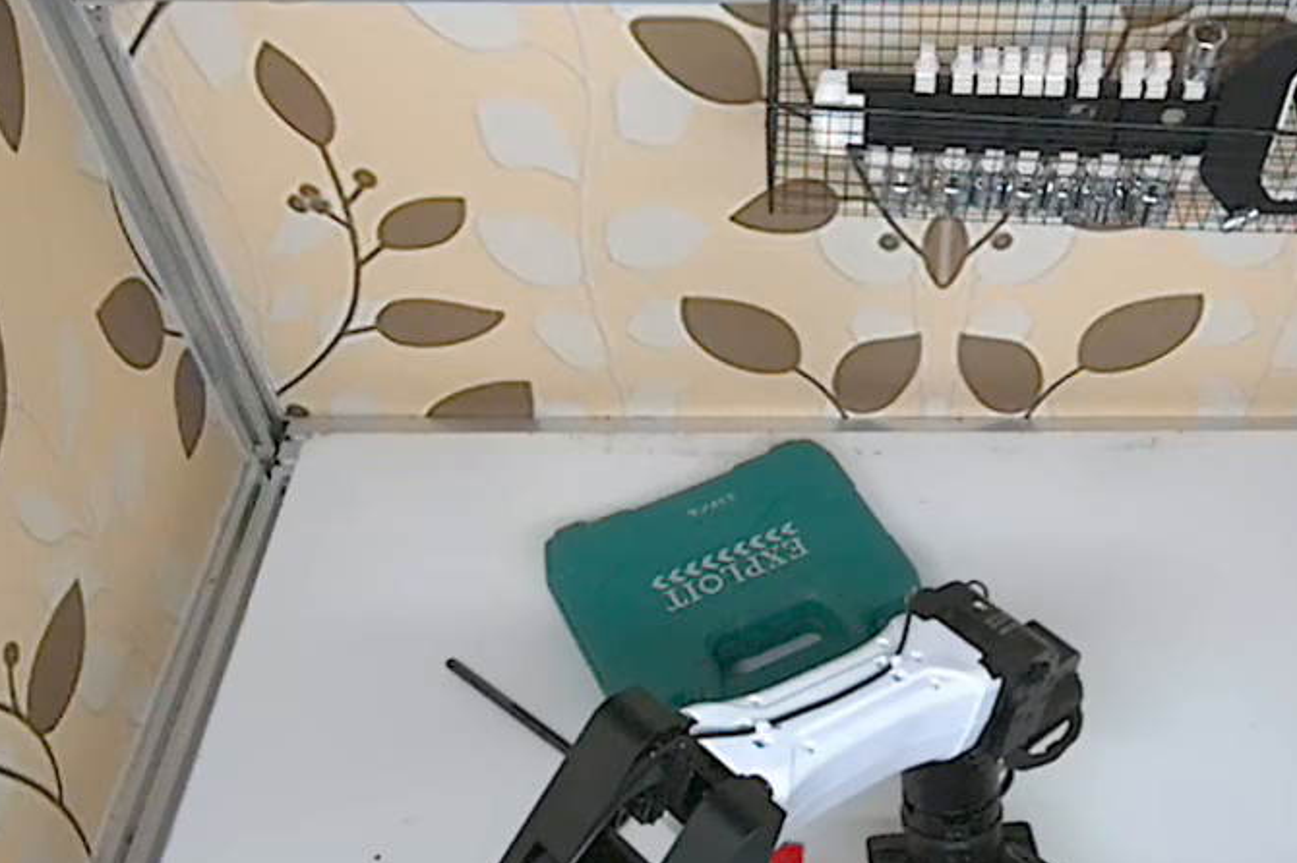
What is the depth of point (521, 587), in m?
1.099
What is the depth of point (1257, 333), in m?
1.191
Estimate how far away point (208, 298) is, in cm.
114.2
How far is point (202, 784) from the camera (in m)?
1.030
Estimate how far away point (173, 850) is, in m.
0.990
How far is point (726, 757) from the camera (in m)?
0.587
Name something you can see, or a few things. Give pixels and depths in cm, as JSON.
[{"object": "black allen key", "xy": [486, 689], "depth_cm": 106.0}]
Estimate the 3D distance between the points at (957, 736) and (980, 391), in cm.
58.4
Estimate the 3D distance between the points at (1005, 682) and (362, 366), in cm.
74.3
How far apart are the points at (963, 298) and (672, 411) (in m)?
0.279
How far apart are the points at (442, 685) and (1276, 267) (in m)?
0.727
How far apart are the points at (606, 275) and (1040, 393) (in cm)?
38.4
